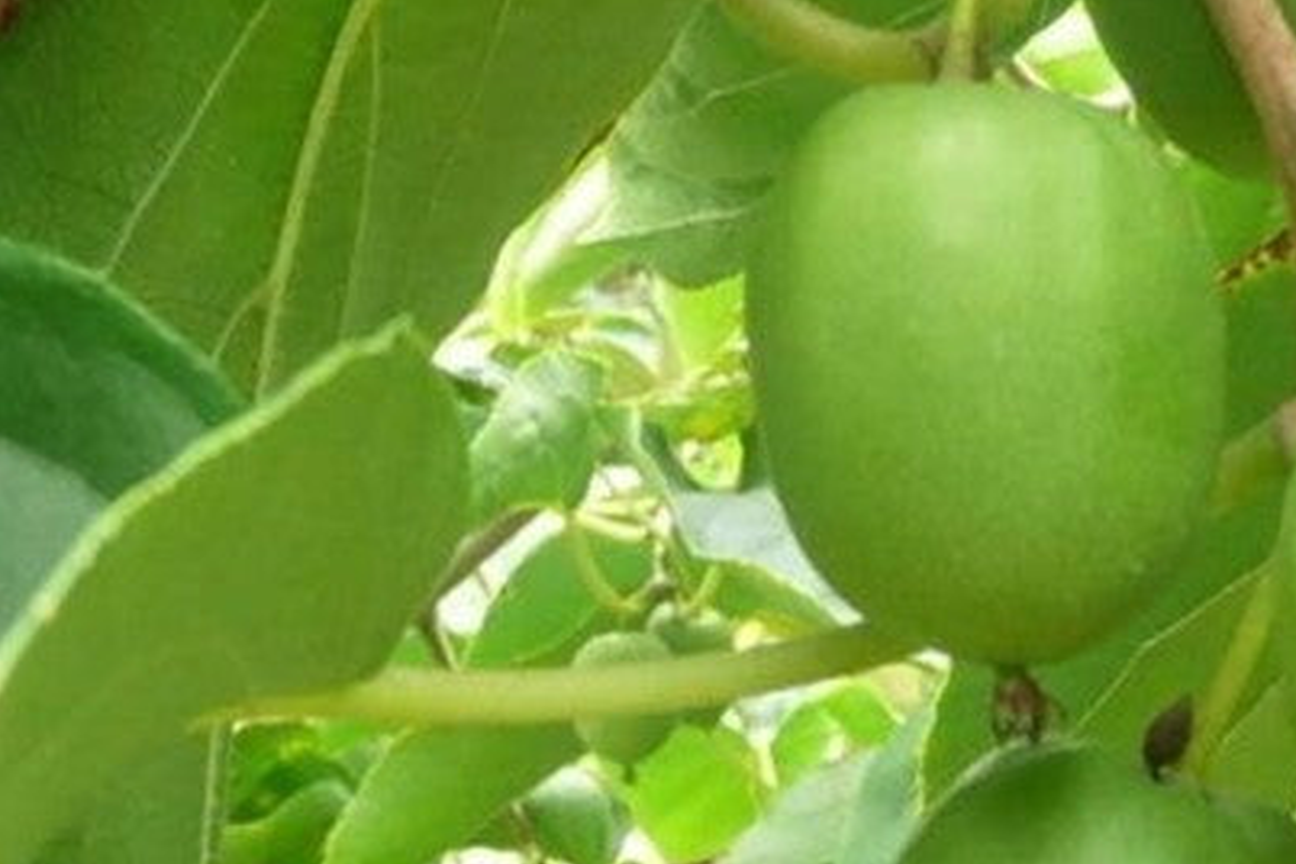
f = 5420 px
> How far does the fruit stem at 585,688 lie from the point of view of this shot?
26.7 centimetres
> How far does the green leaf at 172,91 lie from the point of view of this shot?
29.5 centimetres
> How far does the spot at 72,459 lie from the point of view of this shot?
24.3 centimetres
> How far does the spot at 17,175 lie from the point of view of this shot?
28.8 centimetres
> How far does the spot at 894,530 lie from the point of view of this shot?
24.6 centimetres
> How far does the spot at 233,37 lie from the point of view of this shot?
29.7 centimetres
